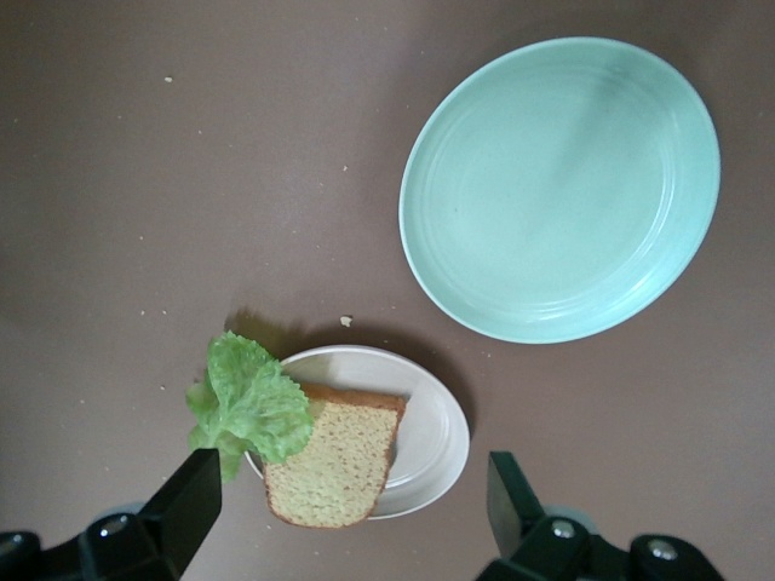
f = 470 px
Determine the displacement, expressed in the gripper frame, that brings the fingertips to the blue plate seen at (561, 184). -> Right by 12.5 centimetres, up by 11.4 centimetres and forward by 15.9 centimetres.
Identify whether the lettuce is left or right of the gripper in the image. -> Left.
if the hand moves 40 centimetres straight ahead, does it still fall short of the lettuce -> No.
